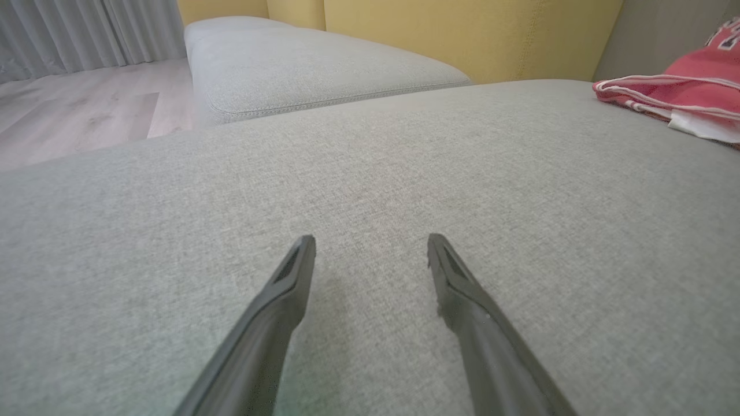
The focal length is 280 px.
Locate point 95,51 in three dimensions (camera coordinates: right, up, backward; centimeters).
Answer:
(-249.9, 154.5, -240.7)

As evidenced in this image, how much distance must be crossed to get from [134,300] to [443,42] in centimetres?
82.9

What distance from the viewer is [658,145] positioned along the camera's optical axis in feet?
0.691

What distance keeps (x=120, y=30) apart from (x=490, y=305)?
369.3 centimetres

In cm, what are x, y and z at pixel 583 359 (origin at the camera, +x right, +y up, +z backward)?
(6.8, -4.4, -8.7)

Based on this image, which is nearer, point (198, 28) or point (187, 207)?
point (187, 207)

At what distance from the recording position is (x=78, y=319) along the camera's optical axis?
0.092 metres

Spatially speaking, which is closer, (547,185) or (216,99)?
(547,185)

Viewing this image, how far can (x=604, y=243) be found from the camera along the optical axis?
0.125 metres

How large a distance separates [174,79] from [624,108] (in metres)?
2.589

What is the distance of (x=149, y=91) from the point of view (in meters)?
1.784

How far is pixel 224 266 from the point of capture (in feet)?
0.363

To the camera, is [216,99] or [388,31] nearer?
[216,99]

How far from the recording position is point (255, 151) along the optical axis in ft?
0.629

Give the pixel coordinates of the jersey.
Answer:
(688,86)

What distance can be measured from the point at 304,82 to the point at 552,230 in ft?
1.541

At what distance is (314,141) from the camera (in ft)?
0.658

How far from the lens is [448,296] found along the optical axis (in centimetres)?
8.2
